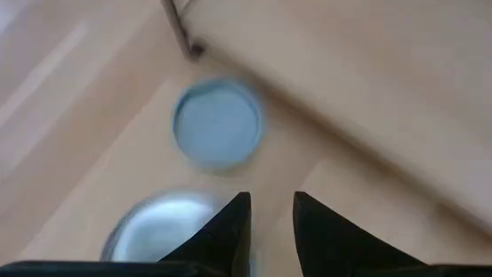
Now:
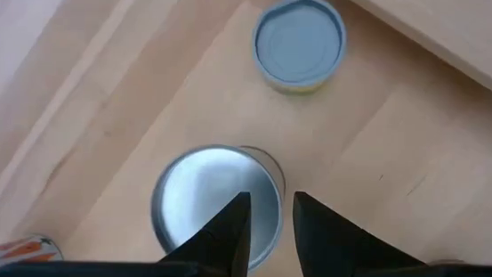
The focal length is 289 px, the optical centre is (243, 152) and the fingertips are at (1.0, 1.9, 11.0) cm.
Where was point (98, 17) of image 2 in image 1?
[6, 89]
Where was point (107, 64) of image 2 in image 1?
[13, 135]
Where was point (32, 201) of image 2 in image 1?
out of view
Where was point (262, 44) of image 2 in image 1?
[183, 122]
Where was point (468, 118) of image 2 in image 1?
[385, 190]
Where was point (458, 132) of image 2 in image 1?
[380, 202]
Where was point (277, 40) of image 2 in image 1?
[197, 119]
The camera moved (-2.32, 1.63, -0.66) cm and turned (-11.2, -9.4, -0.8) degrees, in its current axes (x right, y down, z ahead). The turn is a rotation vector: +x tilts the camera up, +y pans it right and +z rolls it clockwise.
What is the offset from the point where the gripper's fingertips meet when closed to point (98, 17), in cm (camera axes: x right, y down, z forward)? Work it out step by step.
In image 1: (6, 89)
Lens distortion: small
Without the rotation = (6, 89) rotated by (11.2, 9.4, 0.8) degrees = (66, 34)
Shift in x = 66 − 98 = -32 px
Pixels from centre = 66 − 243 = -177 px
Depth = (focal length × move right − pixels from centre × move ahead) / shift = (289 × (-2.32) − (-177) × (-0.66)) / (-32) = (-670.48 − 116.82) / (-32) = -787.3 / (-32) = 24.6 cm
Right of the camera ≈ -12.5 cm
Down from the camera ≈ -11.7 cm
From the fingertips = (right, down, depth) − fingertips = (-12.5, -11.7, 24.6) − (1.0, 1.9, 11.0) = (-13.5, -13.6, 13.6) cm
Is that point where the fingertips would close? no
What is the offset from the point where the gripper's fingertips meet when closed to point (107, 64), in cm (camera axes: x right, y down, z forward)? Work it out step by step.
In image 1: (13, 135)
Lens distortion: small
Without the rotation = (13, 135) rotated by (11.2, 9.4, 0.8) degrees = (77, 79)
Shift in x = 77 − 107 = -30 px
Pixels from centre = 77 − 243 = -166 px
Depth = (focal length × move right − pixels from centre × move ahead) / shift = (289 × (-2.32) − (-166) × (-0.66)) / (-30) = (-670.48 − 109.56) / (-30) = -780.04 / (-30) = 26.0 cm
Right of the camera ≈ -12.4 cm
Down from the camera ≈ -8.0 cm
From the fingertips = (right, down, depth) − fingertips = (-12.4, -8.0, 26.0) − (1.0, 1.9, 11.0) = (-13.4, -9.9, 15.0) cm
Is that point where the fingertips would close? no
